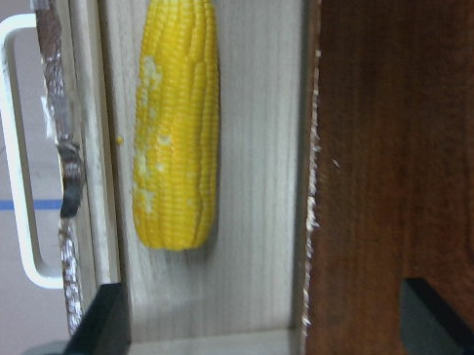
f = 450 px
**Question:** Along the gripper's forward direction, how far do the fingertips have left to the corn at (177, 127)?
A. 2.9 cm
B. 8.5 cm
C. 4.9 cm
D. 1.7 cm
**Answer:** B

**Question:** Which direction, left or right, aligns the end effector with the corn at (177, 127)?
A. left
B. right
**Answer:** A

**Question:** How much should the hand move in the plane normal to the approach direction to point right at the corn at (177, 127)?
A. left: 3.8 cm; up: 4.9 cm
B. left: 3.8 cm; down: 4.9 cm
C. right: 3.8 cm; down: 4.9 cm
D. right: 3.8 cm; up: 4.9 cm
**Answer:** A

